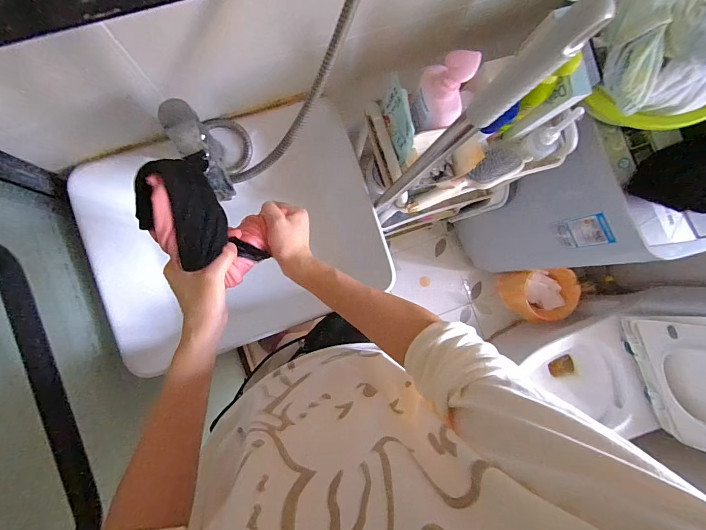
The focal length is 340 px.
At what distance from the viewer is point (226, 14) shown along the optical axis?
377 mm

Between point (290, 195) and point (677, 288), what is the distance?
0.99 meters

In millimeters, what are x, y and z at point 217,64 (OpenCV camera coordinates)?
(-176, -259, 441)

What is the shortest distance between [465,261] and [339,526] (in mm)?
1122

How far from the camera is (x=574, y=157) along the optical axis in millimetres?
664

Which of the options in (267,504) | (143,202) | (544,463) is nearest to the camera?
(544,463)

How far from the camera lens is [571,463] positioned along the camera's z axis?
0.18 m

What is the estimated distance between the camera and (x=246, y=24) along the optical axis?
40.1 centimetres

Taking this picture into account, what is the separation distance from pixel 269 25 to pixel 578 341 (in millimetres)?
1104

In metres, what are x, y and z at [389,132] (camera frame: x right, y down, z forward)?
(0.056, -0.201, 0.516)

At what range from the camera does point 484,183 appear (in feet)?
1.83

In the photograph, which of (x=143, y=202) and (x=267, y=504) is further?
(x=143, y=202)

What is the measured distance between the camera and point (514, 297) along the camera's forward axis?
3.504 feet

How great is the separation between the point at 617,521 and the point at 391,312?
23.2cm

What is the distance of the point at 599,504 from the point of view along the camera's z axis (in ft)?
0.51

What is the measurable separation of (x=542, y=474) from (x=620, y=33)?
1.858ft

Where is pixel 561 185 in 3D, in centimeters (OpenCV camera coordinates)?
(43.8, -16.6, 71.6)

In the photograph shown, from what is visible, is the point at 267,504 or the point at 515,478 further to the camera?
the point at 267,504

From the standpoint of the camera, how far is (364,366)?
40.6 centimetres

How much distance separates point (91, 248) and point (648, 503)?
25.54 inches

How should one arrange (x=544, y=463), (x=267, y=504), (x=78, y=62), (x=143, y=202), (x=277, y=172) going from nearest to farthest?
(x=544, y=463)
(x=267, y=504)
(x=143, y=202)
(x=78, y=62)
(x=277, y=172)

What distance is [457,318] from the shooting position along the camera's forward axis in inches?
48.15

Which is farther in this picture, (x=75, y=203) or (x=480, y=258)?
(x=480, y=258)
